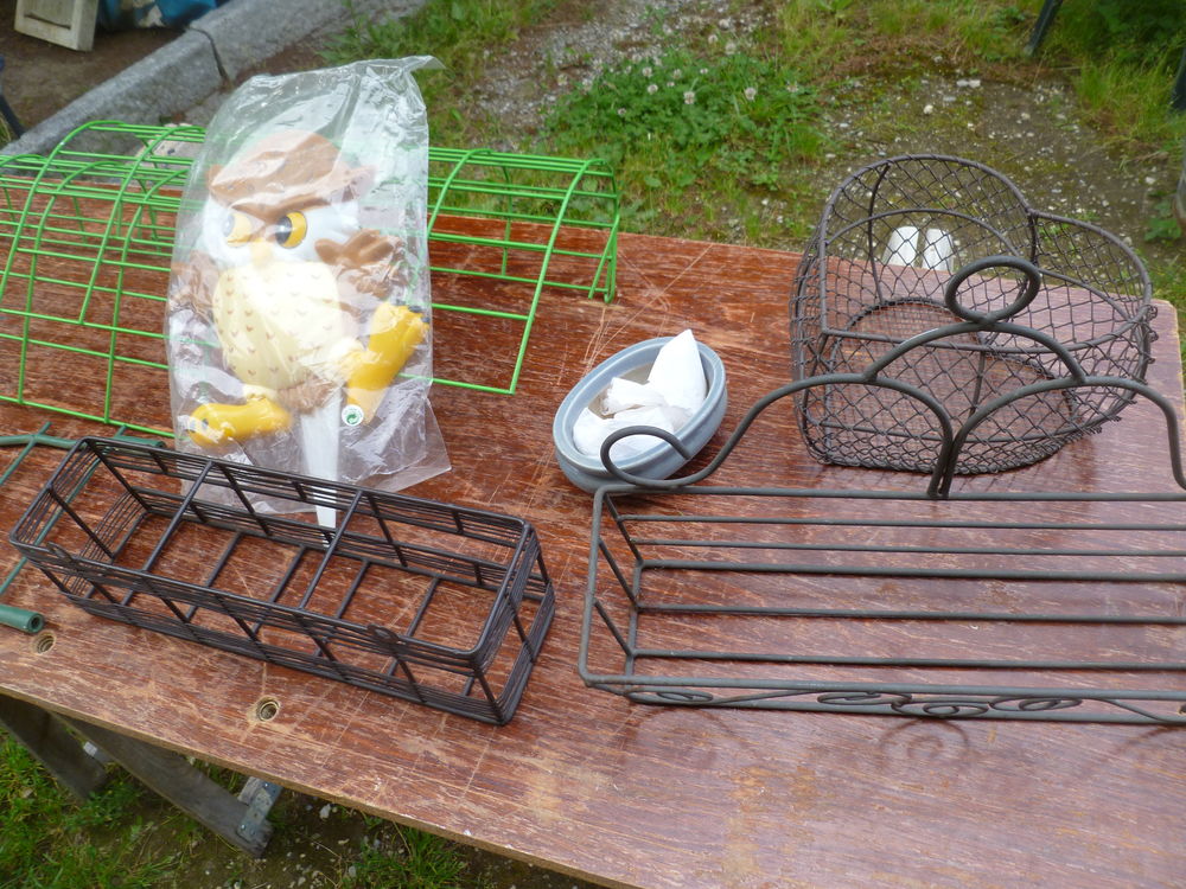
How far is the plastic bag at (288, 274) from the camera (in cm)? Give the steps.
Opposite edges: (305, 71), (317, 480)
Real span ≈ 33.2 cm
Span in pixels = √((317 − 305)² + (480 − 71)²) = 409 px
Focal length ≈ 960 px
Distance from the camera = focal length × real span ÷ span in pixels = 960 × 33.2 ÷ 409 = 77.9 cm
